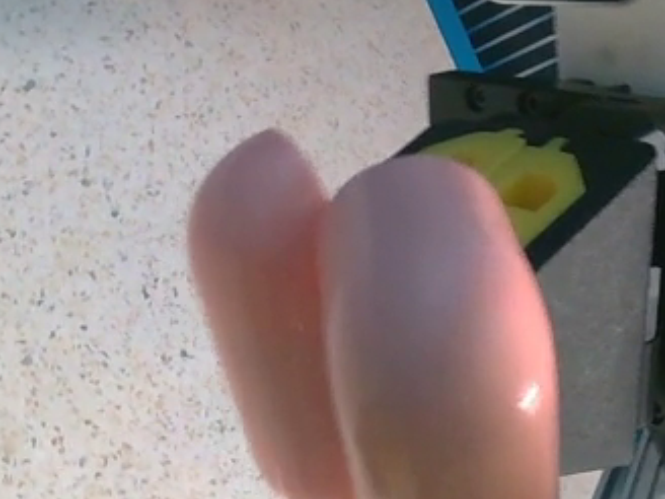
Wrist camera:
Input: Which sits in front relative to the camera, the surface at <479, 167> or the surface at <175, 384>? Tell me briefly.
Output: The surface at <479, 167> is closer to the camera.
Input: Estimate depth: the surface at <7, 299>. Tell me briefly.
Output: About 30.9 centimetres.
Input: How much distance separates the camera from the surface at <507, 19>? Tell me briefly.
Output: Somewhere near 69.1 centimetres.
Input: Tell me the distance from the viewpoint to the surface at <469, 360>. Tell me briefly.
Output: It's 6.4 centimetres away.
Input: the camera and the surface at <570, 335> less than 8.8 centimetres apart?
Output: No
Input: Work out how far the surface at <155, 94> is from the camera's viewpoint. Tell me briefly.
Output: I'd estimate 39.5 centimetres.
Input: What's the distance between the surface at <570, 335> and the surface at <175, 384>? Tell me briefly.
Output: Estimated: 26.0 centimetres.
